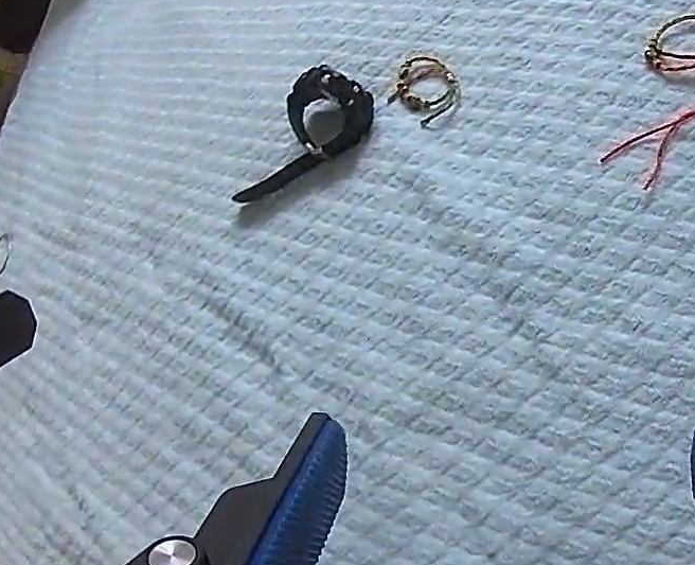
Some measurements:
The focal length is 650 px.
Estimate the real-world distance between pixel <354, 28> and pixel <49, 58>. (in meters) The distance is about 0.555 m.
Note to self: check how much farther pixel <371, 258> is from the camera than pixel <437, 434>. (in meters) About 0.067 m further away.
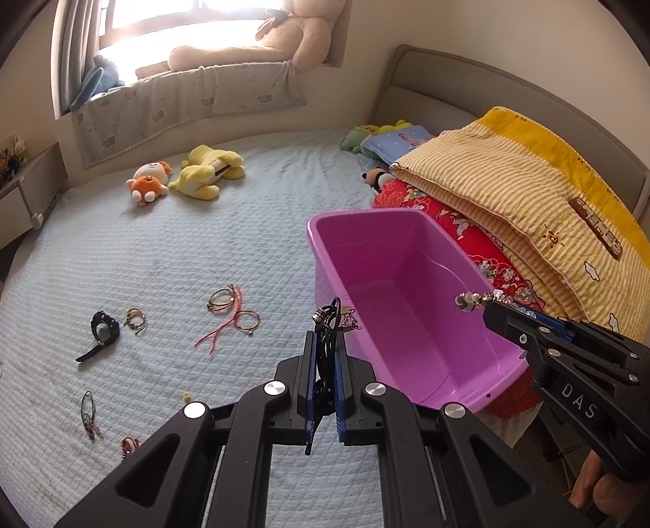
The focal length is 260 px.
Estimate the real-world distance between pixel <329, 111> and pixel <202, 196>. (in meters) The distance is about 0.929 m.
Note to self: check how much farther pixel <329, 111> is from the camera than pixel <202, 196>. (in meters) About 0.536 m further away.
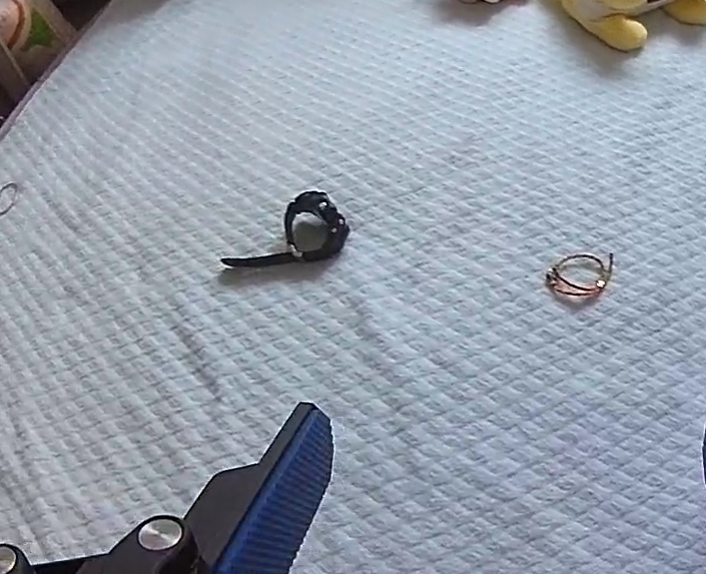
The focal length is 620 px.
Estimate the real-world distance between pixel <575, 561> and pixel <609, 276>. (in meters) The distance is about 0.279 m.
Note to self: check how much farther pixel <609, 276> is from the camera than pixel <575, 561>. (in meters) About 0.134 m further away.
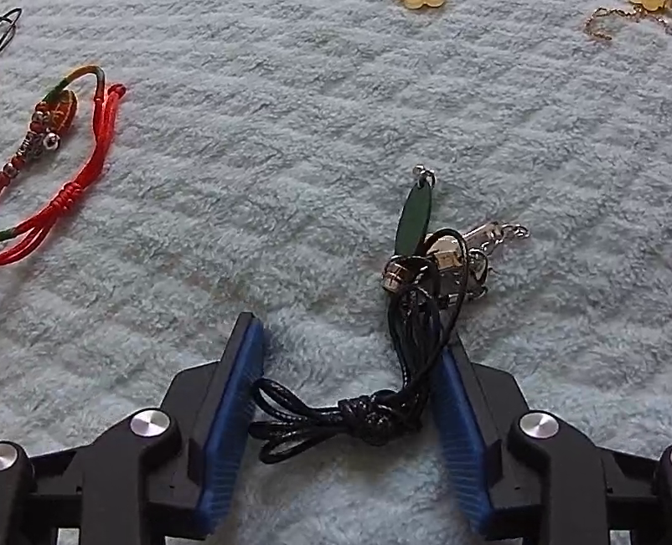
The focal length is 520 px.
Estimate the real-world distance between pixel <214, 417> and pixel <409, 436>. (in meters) The distance is about 0.042 m.
